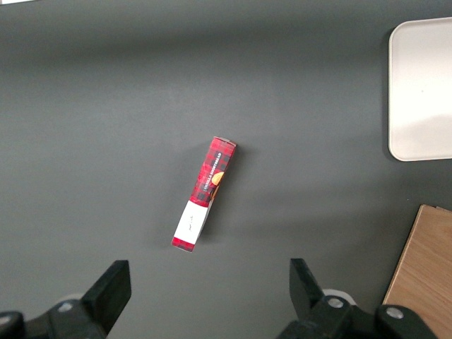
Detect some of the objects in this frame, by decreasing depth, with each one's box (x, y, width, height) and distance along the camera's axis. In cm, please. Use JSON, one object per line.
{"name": "white plastic tray", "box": [388, 18, 64, 143], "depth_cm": 51.2}
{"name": "red plaid box", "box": [172, 137, 65, 115], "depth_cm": 46.8}

